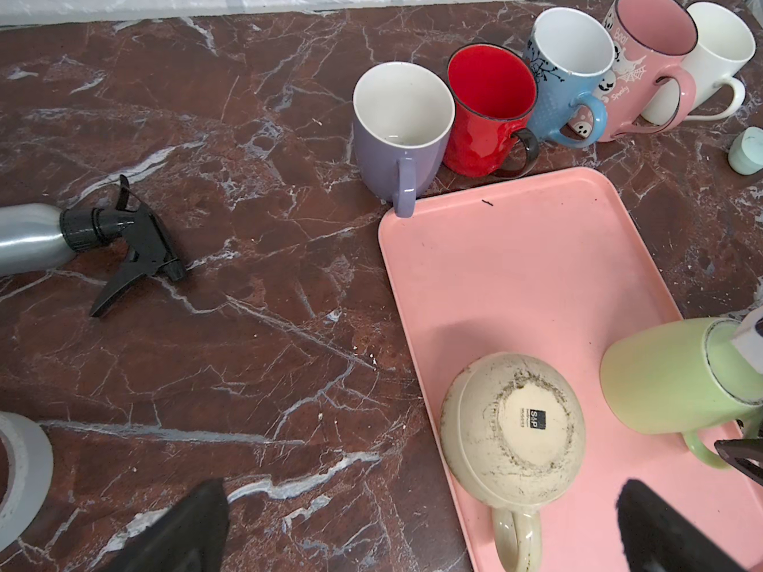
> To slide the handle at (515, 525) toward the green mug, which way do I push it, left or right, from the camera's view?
Right
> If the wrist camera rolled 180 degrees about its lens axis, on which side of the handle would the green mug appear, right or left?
Left
